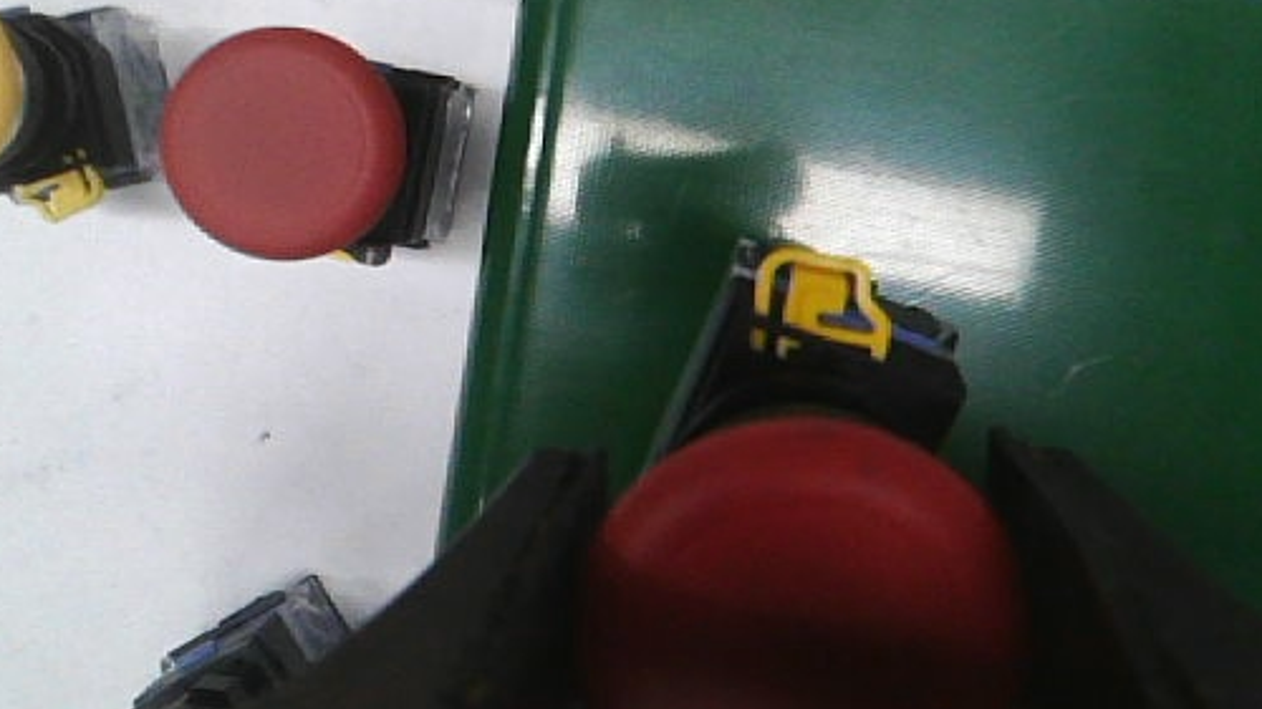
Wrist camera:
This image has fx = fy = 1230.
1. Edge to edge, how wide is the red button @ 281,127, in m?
0.038m
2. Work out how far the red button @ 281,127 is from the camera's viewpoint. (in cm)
20.0cm
